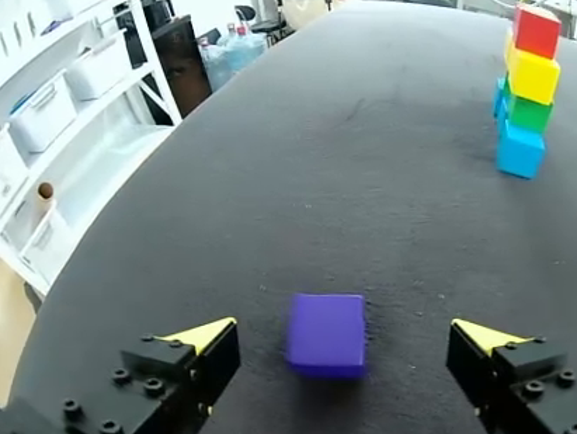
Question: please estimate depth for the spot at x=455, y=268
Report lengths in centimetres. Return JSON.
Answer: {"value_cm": 14.0}

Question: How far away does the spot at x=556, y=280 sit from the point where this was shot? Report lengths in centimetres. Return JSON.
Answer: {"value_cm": 11.6}

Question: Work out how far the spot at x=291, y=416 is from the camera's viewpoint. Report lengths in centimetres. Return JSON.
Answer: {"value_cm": 11.2}

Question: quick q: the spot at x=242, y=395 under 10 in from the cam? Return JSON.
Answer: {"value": true}

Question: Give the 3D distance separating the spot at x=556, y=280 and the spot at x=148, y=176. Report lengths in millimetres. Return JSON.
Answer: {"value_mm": 324}

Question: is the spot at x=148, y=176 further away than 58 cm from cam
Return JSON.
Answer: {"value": false}

